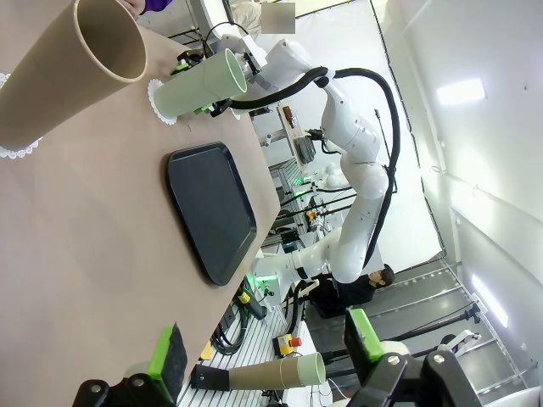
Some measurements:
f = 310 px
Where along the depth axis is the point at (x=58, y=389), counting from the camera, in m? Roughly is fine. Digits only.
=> 0.19
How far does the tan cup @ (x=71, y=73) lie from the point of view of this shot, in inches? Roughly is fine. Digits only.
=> 6
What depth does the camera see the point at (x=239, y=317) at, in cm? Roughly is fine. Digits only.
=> 90
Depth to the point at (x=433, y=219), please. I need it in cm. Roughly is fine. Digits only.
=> 360
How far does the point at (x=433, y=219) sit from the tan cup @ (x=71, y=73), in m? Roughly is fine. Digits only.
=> 4.14
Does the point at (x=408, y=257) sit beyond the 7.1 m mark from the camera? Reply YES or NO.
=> NO
